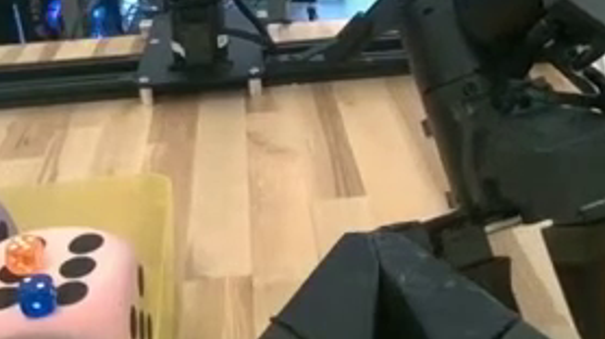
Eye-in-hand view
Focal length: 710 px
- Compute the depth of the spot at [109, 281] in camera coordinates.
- 33.4 centimetres
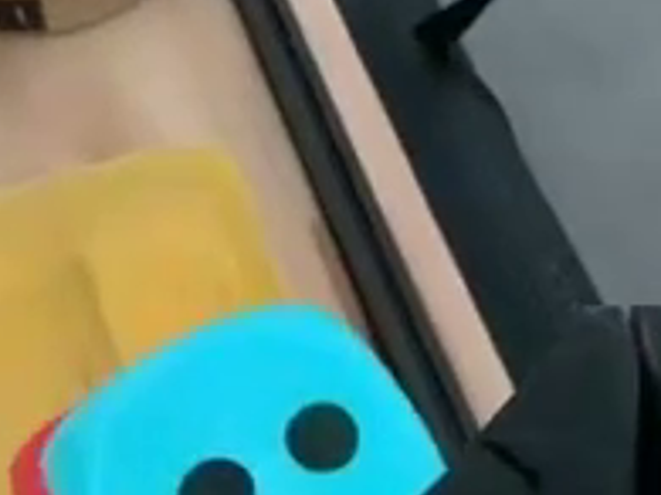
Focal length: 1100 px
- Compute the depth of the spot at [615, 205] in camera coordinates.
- 149.4 centimetres
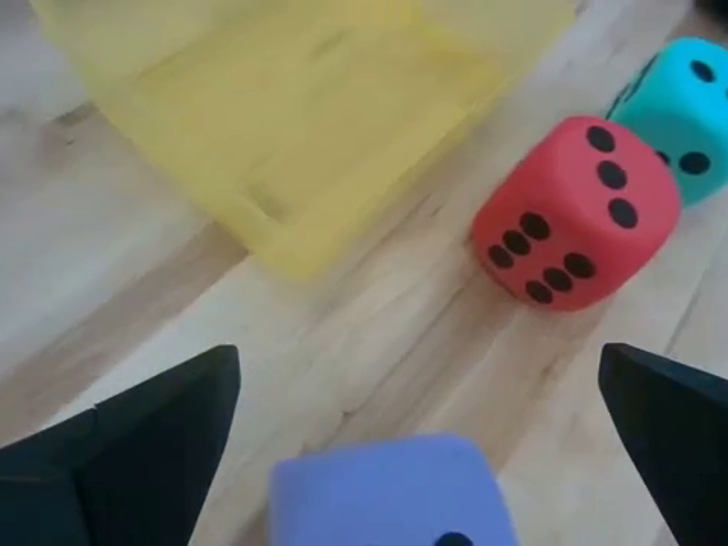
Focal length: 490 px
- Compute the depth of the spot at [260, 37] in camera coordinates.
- 32.9 centimetres
